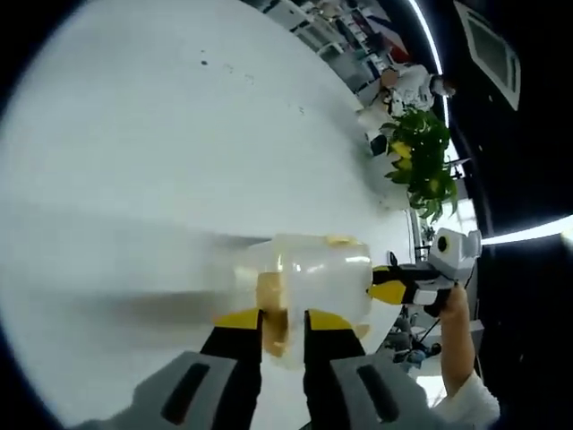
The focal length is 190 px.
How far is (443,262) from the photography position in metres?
0.197

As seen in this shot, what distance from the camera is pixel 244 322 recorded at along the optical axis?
91 mm

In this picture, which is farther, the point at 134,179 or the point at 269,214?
the point at 269,214

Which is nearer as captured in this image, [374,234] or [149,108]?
[149,108]

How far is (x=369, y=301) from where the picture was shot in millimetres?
208

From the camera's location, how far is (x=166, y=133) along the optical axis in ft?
0.473

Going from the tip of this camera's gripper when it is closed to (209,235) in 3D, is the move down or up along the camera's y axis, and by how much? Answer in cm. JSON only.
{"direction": "up", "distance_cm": 3.9}

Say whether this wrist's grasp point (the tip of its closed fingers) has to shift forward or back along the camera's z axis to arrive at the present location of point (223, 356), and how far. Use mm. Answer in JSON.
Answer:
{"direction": "back", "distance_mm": 63}

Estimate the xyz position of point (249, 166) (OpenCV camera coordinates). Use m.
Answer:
(-0.040, -0.066, 0.214)

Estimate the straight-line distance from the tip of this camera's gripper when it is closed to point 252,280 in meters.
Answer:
0.072

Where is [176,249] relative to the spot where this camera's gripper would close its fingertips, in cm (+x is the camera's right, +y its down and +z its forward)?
(-8.7, -2.8, 1.6)

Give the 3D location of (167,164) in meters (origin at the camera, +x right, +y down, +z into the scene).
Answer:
(-0.105, -0.053, 0.144)

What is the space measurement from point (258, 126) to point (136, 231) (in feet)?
0.660

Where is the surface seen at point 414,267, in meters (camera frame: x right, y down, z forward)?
(0.209, 0.071, 0.240)

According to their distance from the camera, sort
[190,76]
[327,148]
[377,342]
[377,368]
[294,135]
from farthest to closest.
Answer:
[377,342], [327,148], [294,135], [190,76], [377,368]

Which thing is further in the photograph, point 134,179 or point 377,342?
point 377,342

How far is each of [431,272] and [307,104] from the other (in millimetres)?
411

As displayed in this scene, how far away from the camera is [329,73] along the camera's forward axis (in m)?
0.624

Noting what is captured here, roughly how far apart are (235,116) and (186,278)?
197 mm

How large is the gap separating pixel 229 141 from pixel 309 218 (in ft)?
0.511

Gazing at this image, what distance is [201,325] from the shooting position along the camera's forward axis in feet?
0.458

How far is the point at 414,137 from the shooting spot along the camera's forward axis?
38.7 centimetres

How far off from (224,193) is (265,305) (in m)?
0.120

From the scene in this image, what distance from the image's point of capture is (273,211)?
0.229 meters

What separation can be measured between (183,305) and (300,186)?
221 mm

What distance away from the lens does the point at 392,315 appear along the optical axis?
57.8 cm

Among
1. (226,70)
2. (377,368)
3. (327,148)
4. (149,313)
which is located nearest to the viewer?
(377,368)
